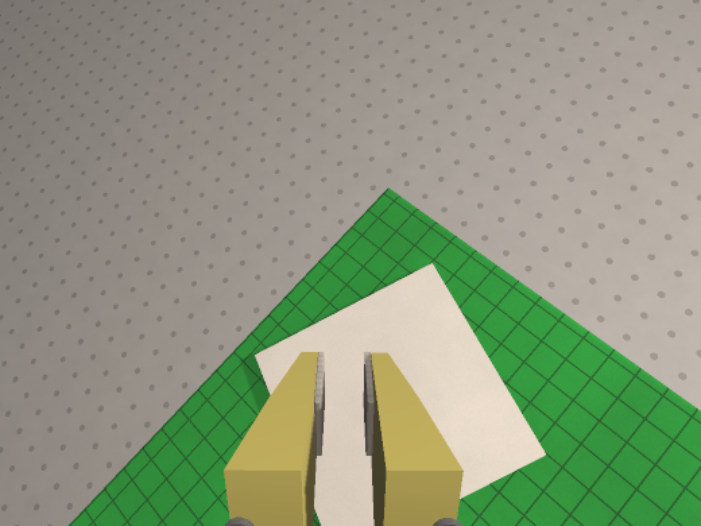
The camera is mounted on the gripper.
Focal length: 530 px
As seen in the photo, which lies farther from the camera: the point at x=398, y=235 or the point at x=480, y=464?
The point at x=398, y=235
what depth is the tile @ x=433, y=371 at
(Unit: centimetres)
22.7 cm
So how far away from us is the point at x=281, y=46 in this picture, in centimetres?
152.9 cm
